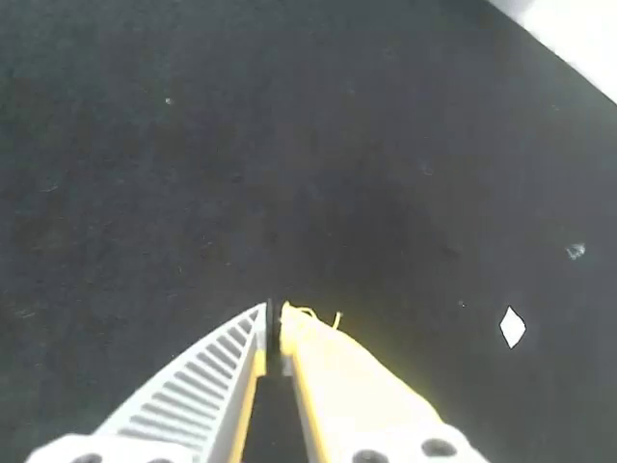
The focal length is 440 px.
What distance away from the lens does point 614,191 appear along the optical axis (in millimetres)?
460

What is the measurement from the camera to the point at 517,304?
39.0cm

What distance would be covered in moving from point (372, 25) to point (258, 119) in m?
0.129

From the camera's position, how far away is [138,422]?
0.257 ft

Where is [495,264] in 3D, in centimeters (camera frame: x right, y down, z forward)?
(17.1, 3.2, 38.3)

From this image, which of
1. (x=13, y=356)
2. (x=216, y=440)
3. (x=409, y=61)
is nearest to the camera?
(x=216, y=440)

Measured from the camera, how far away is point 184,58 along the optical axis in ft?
0.928

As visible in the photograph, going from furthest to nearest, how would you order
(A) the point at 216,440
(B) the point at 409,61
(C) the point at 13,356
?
1. (B) the point at 409,61
2. (C) the point at 13,356
3. (A) the point at 216,440

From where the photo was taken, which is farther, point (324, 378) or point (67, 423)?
point (67, 423)

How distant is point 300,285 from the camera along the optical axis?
30.5cm

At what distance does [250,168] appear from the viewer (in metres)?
0.296

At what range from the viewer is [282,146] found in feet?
1.008

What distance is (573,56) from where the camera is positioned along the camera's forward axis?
1.477 ft

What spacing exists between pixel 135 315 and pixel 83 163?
0.093 meters

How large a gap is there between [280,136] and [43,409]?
8.50 inches

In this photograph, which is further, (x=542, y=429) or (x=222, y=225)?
(x=542, y=429)

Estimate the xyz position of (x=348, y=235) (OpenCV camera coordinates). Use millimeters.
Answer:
(37, 6, 324)

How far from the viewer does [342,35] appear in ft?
1.097

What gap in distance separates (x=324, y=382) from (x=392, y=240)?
0.837 ft

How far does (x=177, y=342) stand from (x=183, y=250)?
56 mm

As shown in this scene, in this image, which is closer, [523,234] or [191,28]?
[191,28]

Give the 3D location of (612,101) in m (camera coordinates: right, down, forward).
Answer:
(0.340, -0.137, 0.474)

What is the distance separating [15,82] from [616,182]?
1.773 ft
